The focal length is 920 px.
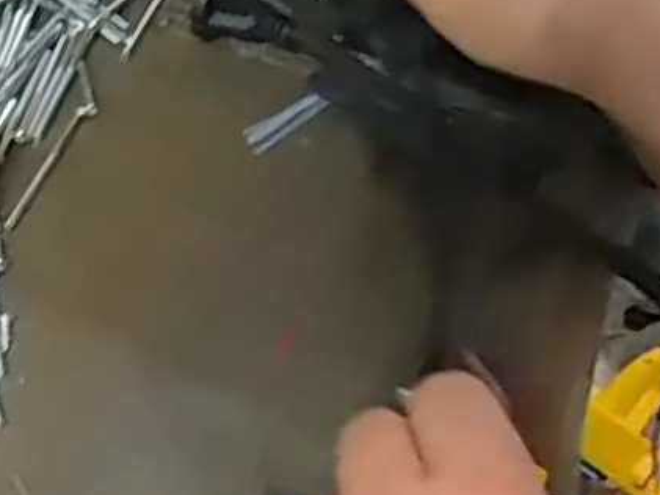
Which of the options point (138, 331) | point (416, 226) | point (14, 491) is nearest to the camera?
point (14, 491)

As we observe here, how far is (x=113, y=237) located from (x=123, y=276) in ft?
0.063

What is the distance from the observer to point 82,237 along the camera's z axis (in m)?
0.373

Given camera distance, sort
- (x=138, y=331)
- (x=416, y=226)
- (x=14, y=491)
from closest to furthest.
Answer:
(x=14, y=491)
(x=138, y=331)
(x=416, y=226)

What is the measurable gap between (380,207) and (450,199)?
0.029 m

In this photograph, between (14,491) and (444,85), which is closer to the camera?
(14,491)

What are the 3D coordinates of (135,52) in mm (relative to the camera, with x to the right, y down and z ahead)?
(-93, -94, 436)

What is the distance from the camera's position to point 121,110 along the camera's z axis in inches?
16.23

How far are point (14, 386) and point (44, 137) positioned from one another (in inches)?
4.89

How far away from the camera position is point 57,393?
0.327 meters

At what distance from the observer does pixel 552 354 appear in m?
0.393

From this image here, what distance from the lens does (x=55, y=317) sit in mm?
347

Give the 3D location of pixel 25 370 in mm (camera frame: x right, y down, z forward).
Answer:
(-112, 46, 327)

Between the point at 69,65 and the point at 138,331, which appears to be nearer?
the point at 138,331

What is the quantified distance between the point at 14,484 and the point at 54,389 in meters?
0.041

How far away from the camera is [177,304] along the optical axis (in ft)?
1.192

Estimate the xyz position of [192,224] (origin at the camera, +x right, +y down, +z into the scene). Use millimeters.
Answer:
(-58, -10, 384)

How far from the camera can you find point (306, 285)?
37.6 centimetres

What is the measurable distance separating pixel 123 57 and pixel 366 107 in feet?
0.393

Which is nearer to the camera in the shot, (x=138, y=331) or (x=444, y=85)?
(x=138, y=331)

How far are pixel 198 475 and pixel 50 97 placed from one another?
0.188m

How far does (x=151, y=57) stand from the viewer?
435 millimetres

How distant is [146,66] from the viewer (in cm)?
43.1
